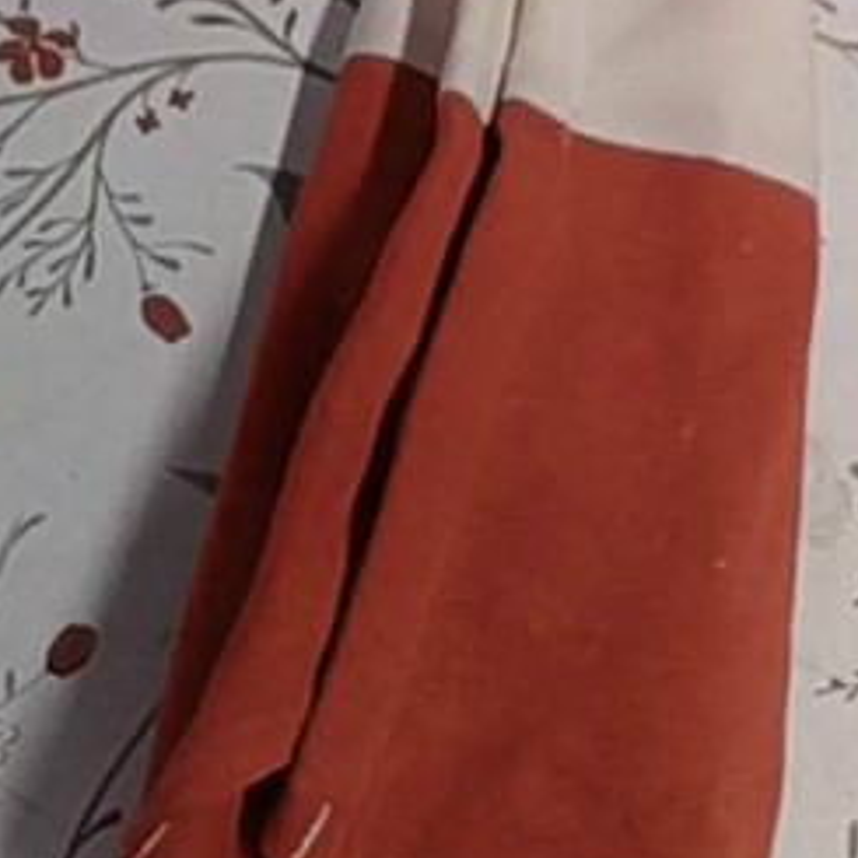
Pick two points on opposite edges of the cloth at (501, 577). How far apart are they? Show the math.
Actual size ~ 8.3 cm
Edge pixels: (210, 544), (791, 611)
Size in pixels = sqrt((791 - 210)**2 + (611 - 544)**2) = 585 px
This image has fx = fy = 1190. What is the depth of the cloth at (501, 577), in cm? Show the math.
Depth = focal length * actual size / size in pixels = 1190 * 8.3 / 585 = 16.9 cm
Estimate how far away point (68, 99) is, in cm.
17.6
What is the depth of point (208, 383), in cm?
17.1
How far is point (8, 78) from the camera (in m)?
0.175
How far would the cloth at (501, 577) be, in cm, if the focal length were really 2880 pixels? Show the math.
Depth = focal length * actual size / size in pixels = 2880 * 8.3 / 585 = 40.9 cm
